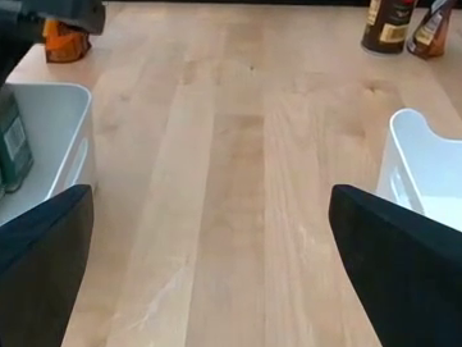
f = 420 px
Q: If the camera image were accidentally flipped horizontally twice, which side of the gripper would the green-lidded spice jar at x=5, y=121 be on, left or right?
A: left
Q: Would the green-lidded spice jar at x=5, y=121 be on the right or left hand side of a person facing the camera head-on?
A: right
